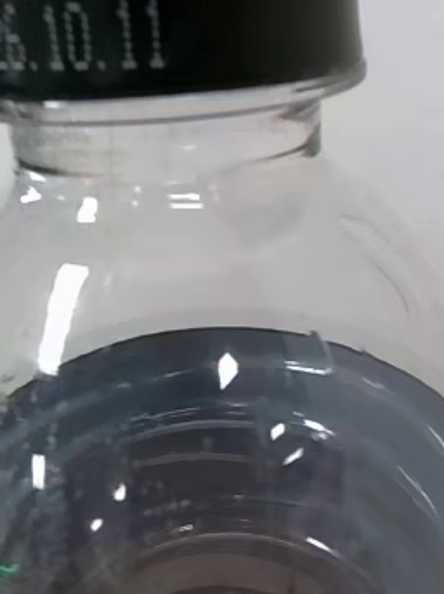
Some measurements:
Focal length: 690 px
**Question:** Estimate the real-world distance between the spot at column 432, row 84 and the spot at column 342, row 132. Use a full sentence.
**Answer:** A straight line from the spot at column 432, row 84 to the spot at column 342, row 132 would be 4.0 centimeters long.

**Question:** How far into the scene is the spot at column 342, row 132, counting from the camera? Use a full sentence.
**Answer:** Seen from the camera, the spot at column 342, row 132 lies at a depth of 27.6 centimeters.

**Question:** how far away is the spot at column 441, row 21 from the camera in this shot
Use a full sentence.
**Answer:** The depth of the spot at column 441, row 21 is 24.1 centimeters.

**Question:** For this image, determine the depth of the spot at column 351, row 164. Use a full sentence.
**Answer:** The camera sees the spot at column 351, row 164 at a depth of 27.8 centimeters.

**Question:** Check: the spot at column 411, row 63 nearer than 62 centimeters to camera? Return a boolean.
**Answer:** true

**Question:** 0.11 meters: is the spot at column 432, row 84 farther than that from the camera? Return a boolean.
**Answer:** true

